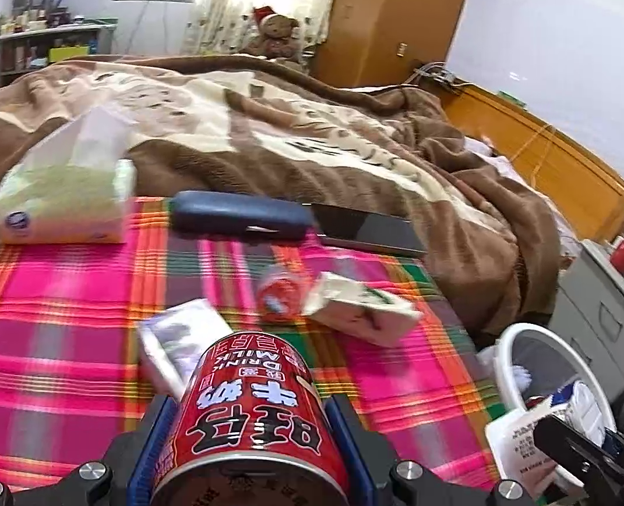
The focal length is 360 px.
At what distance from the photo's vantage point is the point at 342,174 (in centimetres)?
68.9

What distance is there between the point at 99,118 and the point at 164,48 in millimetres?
2409

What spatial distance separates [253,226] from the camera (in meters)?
0.366

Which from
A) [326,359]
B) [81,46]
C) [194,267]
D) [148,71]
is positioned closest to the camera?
[326,359]

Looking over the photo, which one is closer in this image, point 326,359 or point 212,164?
point 326,359

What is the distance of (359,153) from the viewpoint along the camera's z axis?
907 mm

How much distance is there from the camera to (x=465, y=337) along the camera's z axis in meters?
0.359

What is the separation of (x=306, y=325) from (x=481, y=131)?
1.714 m

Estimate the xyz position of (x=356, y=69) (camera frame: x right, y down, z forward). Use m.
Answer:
(0.296, -1.081, 1.906)

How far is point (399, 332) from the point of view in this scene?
288 mm

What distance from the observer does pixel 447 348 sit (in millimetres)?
333

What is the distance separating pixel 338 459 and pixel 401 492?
0.065ft

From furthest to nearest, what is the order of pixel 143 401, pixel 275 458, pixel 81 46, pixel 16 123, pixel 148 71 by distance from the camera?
1. pixel 81 46
2. pixel 148 71
3. pixel 16 123
4. pixel 143 401
5. pixel 275 458

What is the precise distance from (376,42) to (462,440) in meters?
2.061

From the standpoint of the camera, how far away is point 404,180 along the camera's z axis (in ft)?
2.628

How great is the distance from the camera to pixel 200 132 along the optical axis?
708 millimetres

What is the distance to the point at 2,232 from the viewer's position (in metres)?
0.241

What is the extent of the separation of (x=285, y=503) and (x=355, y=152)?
0.913 meters

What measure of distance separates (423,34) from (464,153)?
1.214 meters

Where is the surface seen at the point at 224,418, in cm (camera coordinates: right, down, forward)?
(-2.1, 4.1, 7.9)

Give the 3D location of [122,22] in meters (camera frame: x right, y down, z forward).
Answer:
(-1.187, -1.679, 1.859)

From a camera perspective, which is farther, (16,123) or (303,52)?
(303,52)
